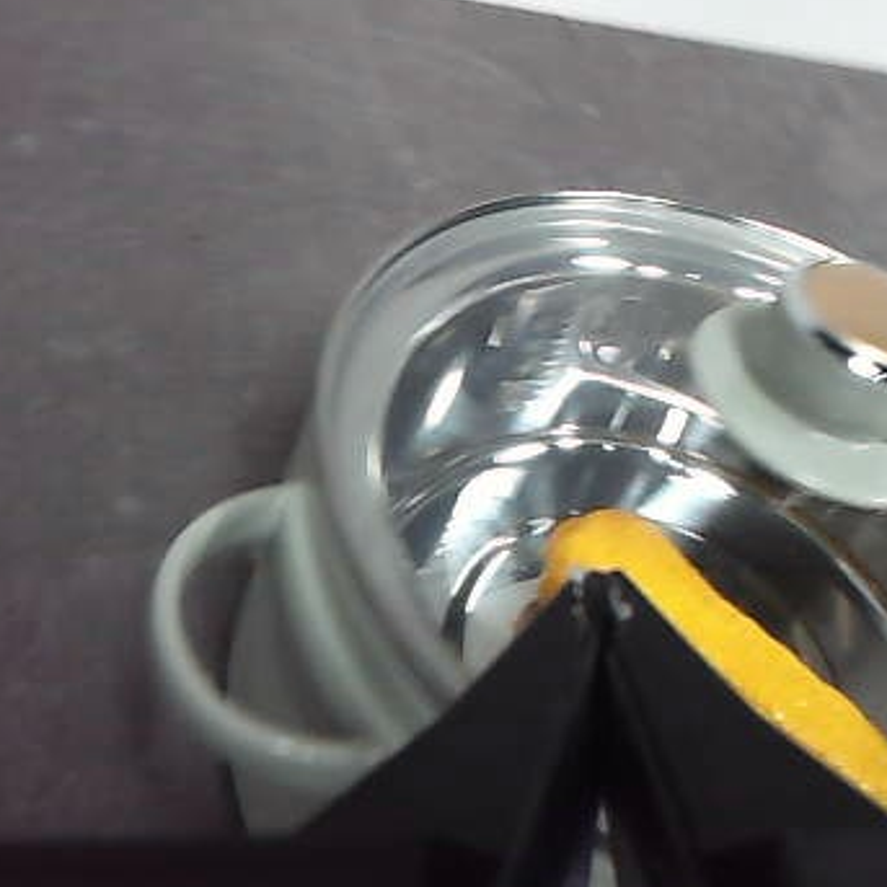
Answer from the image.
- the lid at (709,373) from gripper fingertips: 15.5 cm
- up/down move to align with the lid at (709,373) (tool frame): 2.7 cm down
